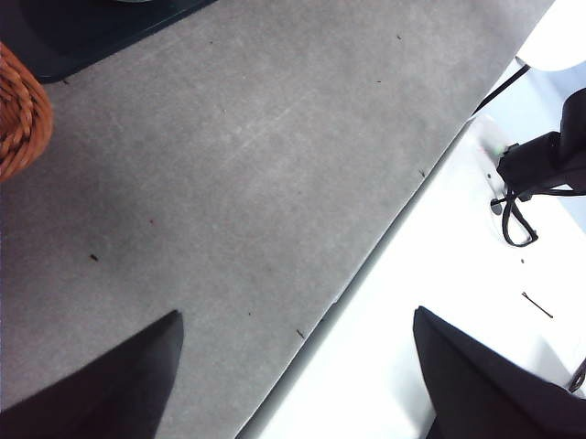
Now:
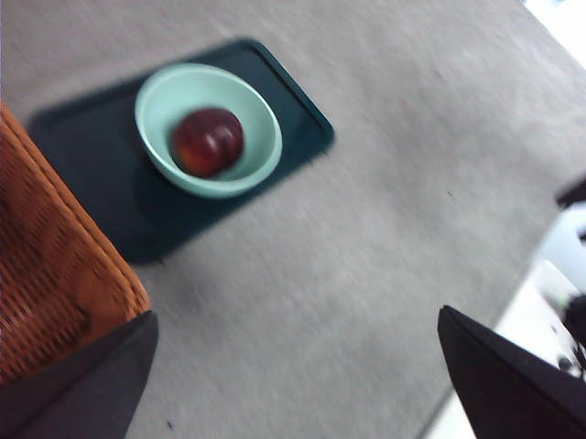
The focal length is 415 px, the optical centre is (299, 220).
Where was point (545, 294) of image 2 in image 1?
[482, 141]
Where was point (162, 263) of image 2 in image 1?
[66, 83]
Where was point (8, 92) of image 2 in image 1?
out of view
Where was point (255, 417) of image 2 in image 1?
[195, 252]
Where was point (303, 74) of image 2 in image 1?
out of view
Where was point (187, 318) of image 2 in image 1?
[104, 147]
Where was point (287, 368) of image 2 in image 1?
[227, 205]
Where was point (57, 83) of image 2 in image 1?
out of view
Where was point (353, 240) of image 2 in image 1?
[297, 76]
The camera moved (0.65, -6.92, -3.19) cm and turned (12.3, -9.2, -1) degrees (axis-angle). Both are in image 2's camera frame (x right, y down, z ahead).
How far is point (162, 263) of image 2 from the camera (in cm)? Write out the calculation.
Same point in image 1: (66, 83)
Lens distortion: small
With the camera's turn undone = (66, 83) rotated by (-12.3, 9.2, 1) degrees = (156, 180)
Shift in y = 180 − 263 = -83 px
Pixels from centre = 180 − 220 = -40 px
Depth = (focal length × move down − pixels from centre × move ahead) / shift = (415 × (-6.92) − (-40) × (-3.19)) / (-83) = (-2871.8 − 127.6) / (-83) = -2999.4 / (-83) = 36.1 cm
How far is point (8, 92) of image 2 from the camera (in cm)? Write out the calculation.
Same point in image 1: out of view, so can't triangulate
Depth by eye ≈ 36.4 cm
